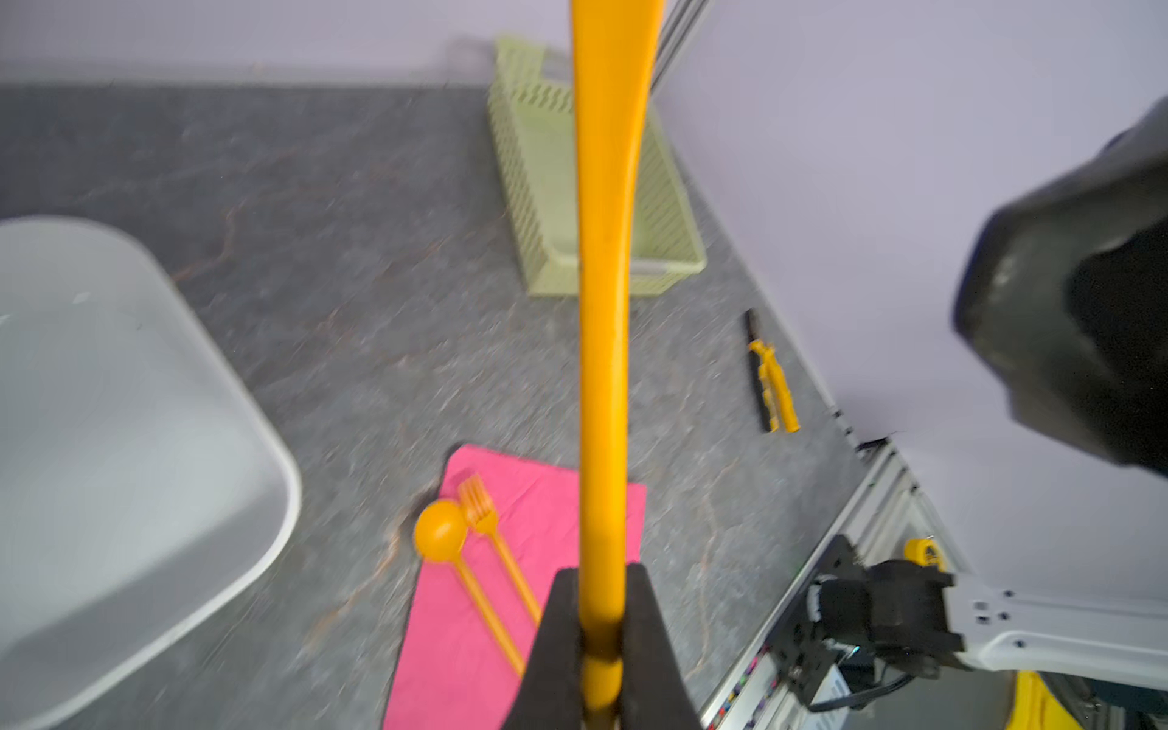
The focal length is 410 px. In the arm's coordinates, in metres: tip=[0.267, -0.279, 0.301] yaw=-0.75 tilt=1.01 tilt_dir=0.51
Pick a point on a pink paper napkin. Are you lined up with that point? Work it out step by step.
Pink paper napkin: at (456, 682)
Going straight down, the gripper lands at: (588, 597)
Error right in the image ≈ 0.030 m, ignoring height (the point only appears left of the landing spot because of the viewpoint)
Error up in the image ≈ -0.057 m
Image right, in the arm's axes = (cos(yaw), sin(yaw)) = (cos(-0.75), sin(-0.75)) = (0.732, -0.682)
Image up, in the arm's axes = (-sin(yaw), cos(yaw)) = (0.682, 0.732)
Move = error right × image right + error up × image up = 0.030 × (0.732, -0.682) + (-0.057) × (0.682, 0.732) = (-0.017, -0.062) m
Target = tip + move = (0.267, -0.279) + (-0.017, -0.062) = (0.250, -0.341) m
Distance to move = √((-0.017)² + (-0.062)²) = 0.064 m
Lined up (within 0.02 m)? 0.064 ≥ 0.02, so no
